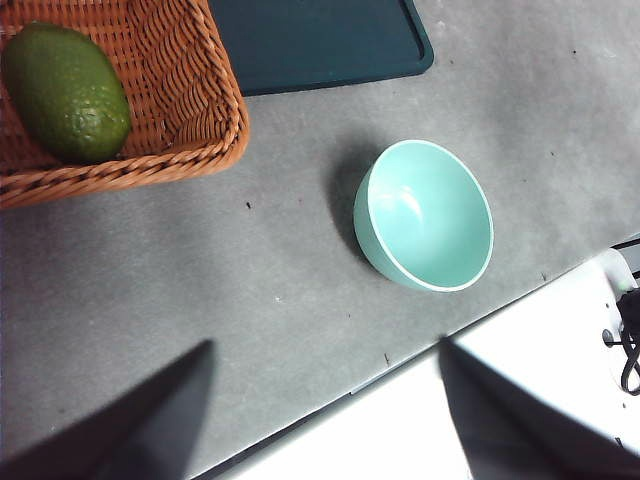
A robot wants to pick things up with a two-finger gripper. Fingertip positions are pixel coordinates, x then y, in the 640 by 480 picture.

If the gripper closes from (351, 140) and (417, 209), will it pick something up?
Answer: Yes

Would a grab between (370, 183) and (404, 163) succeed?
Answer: No

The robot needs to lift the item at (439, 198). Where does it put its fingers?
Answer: [[369, 147], [407, 226]]

